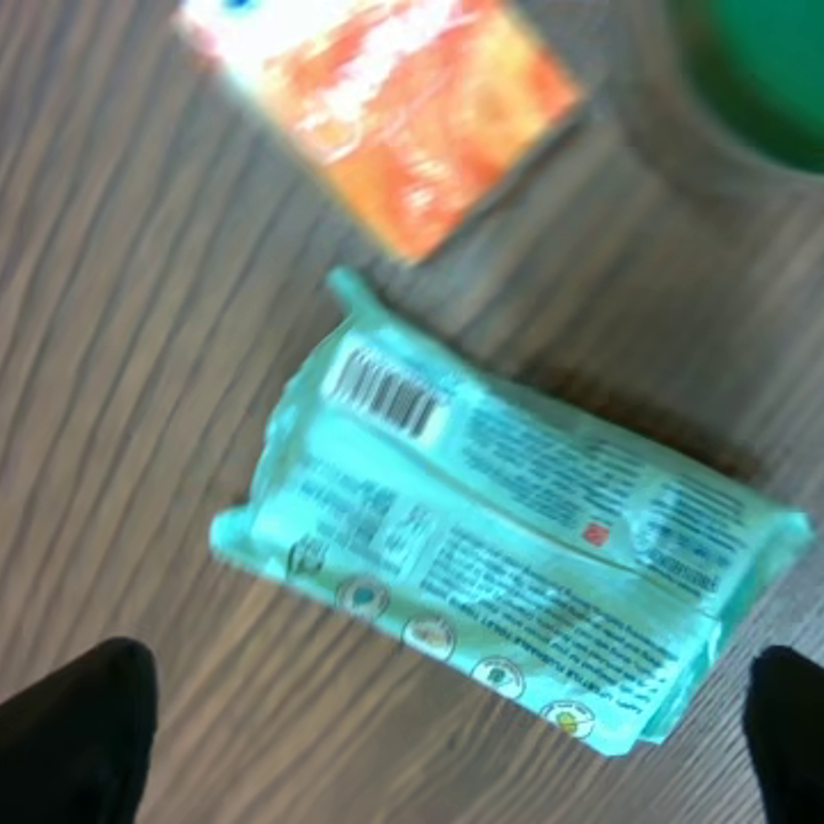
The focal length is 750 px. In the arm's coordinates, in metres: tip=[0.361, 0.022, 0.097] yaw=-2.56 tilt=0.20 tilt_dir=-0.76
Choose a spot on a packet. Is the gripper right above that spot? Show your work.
Packet: pixel (545, 550)
Spot straight below the gripper: (474, 477)
Error right in the picture ≈ 0.017 m
Error up in the picture ≈ -0.016 m
Picture right, in the arm's axes = (cos(yaw), sin(yaw)) = (cos(-2.56), sin(-2.56)) = (-0.836, -0.549)
Picture up, in the arm's axes = (-sin(yaw), cos(yaw)) = (0.549, -0.836)
Move = error right * picture right + error up * picture up = 0.017 * (-0.836, -0.549) + (-0.016) * (0.549, -0.836) = (-0.023, 0.004) m
New position = tip + move = (0.361, 0.022) + (-0.023, 0.004) = (0.338, 0.026) m
Length of the move = sqrt((-0.023)^2 + 0.004^2) = 0.023 m
Lined up (within 0.02 m)? 0.023 >= 0.02, so no
